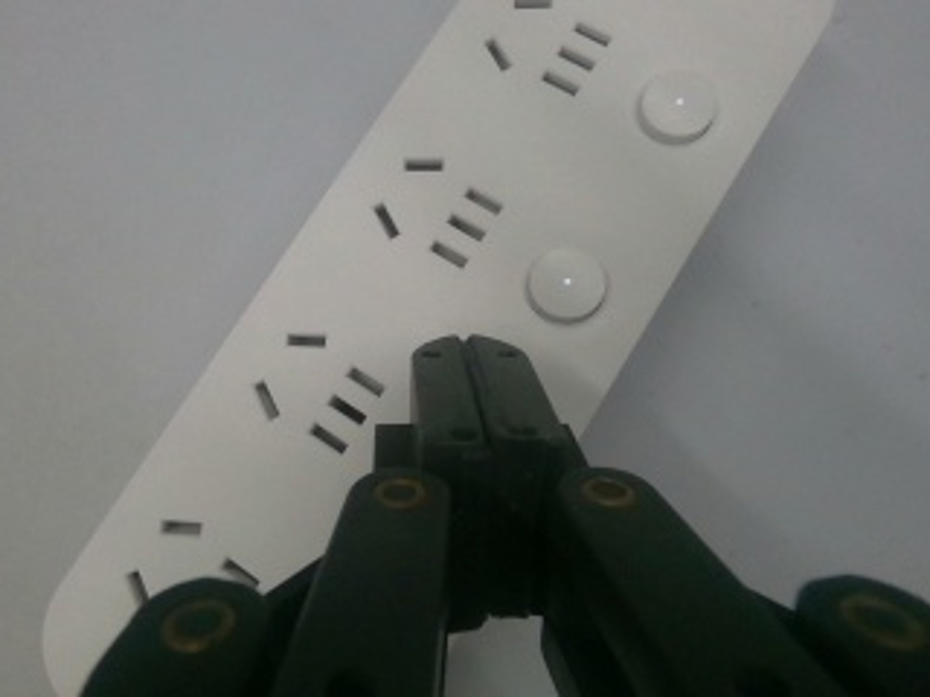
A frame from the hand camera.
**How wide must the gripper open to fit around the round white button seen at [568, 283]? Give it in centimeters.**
1.4 cm.

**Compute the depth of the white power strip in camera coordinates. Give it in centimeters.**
12.2 cm.

